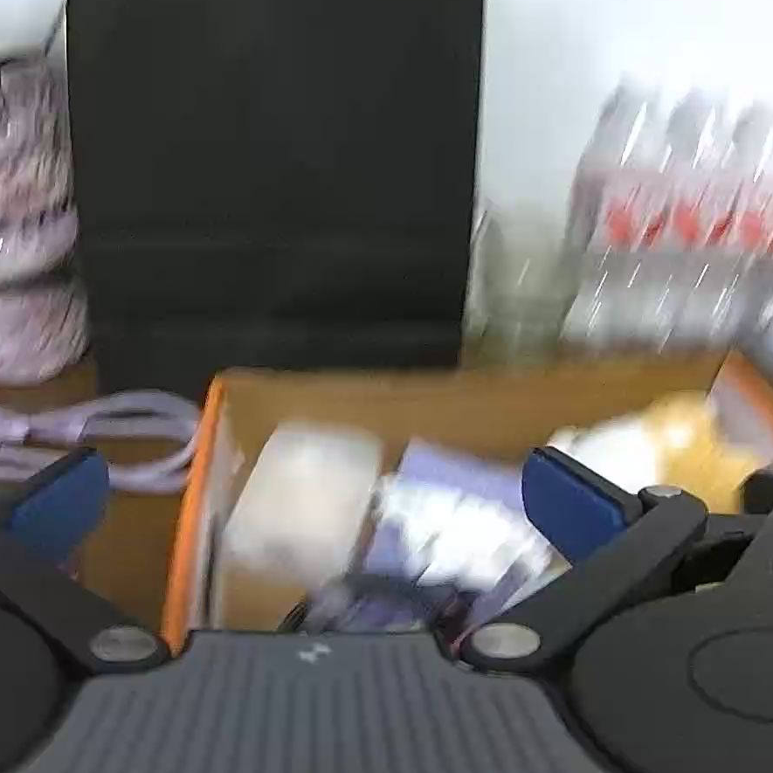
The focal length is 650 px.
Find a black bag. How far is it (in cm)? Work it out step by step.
Position in the image: (278, 111)
Endpoints: (74, 164), (475, 153)
Size in the image = sqrt((475 - 74)^2 + (164 - 153)^2) = 401 px
Actual size ≈ 24.4 cm
Distance = focal length * actual size / size in the image = 650 * 24.4 / 401 = 39.6 cm
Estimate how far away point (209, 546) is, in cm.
28.4
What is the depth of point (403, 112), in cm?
36.6
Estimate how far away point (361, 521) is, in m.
0.326
